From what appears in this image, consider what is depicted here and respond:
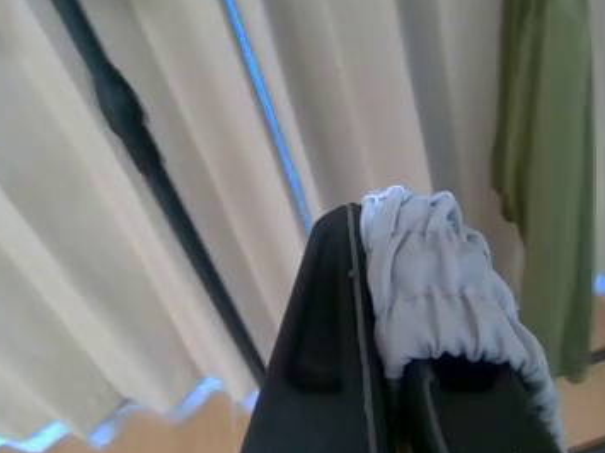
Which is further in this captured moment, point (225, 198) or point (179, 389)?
point (179, 389)

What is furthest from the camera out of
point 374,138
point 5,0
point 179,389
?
point 179,389

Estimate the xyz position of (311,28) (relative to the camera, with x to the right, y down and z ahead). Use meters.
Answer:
(0.013, -0.263, 0.743)

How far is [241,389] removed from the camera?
3.820 feet

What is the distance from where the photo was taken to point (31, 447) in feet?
4.106

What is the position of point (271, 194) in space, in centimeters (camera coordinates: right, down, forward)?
(-4.6, -4.9, 87.1)

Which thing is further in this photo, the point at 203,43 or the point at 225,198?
the point at 225,198

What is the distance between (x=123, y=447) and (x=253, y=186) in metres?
0.698

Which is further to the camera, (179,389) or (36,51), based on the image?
(179,389)

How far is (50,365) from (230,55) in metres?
0.731

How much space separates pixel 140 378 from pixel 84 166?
0.473 metres

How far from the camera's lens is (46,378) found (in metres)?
1.096

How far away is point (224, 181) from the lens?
908 mm

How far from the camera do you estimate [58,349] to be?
42.80 inches

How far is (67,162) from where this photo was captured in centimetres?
84.8

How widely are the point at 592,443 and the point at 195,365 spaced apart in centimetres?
79.2

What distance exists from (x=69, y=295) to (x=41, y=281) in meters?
0.050

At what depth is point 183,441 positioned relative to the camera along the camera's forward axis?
1165 mm

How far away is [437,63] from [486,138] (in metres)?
0.168

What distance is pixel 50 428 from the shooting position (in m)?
1.238

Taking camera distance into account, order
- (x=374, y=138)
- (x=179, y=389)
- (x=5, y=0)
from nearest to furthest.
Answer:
1. (x=5, y=0)
2. (x=374, y=138)
3. (x=179, y=389)

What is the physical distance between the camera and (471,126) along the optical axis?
2.829 feet

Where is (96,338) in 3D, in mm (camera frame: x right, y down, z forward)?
(-386, 210, 1049)
